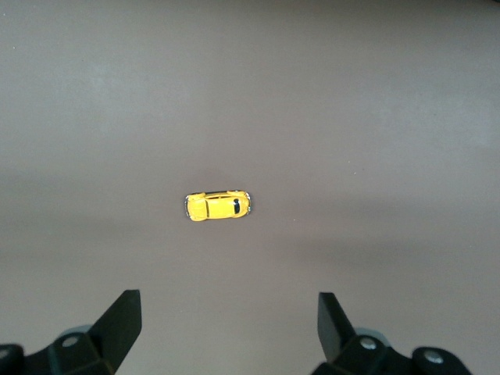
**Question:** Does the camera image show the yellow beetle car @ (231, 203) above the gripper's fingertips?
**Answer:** yes

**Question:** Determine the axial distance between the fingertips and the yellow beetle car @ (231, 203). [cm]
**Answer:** 34 cm

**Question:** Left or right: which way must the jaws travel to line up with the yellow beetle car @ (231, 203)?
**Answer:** left

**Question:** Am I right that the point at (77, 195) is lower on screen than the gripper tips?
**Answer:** no

